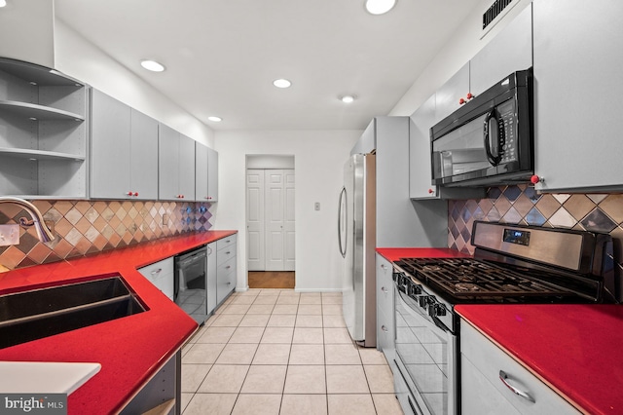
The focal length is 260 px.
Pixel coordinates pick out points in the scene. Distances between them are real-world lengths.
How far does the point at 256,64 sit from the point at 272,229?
3.53m

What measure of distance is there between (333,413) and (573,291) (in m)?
1.49

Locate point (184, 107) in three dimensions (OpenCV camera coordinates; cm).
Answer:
(-161, -126, 332)

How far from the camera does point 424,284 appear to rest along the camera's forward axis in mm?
1371

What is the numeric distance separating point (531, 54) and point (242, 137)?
3.76 m

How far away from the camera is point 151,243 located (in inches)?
111

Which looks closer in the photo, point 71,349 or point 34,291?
point 71,349

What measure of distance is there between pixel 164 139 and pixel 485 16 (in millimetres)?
2787

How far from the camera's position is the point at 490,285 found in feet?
4.07

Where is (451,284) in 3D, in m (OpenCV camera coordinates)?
(0.67, 0.37, 1.26)

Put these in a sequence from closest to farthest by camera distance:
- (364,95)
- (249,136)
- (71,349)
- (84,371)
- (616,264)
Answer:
(84,371) < (71,349) < (616,264) < (364,95) < (249,136)

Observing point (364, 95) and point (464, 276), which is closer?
point (464, 276)

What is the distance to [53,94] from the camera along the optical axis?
1.73m

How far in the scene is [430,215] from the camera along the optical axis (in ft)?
7.91

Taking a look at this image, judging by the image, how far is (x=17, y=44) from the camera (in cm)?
130

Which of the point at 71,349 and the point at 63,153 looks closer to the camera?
the point at 71,349

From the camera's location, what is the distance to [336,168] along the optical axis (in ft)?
13.6

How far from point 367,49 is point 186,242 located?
8.47 ft

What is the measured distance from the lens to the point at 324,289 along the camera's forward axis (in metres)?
4.15

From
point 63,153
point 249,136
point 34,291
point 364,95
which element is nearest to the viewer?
point 34,291

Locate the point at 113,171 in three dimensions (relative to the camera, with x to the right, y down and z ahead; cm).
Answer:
(-149, -27, 197)

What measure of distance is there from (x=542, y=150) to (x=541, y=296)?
1.98 feet

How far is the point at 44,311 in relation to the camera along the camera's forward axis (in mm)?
1319
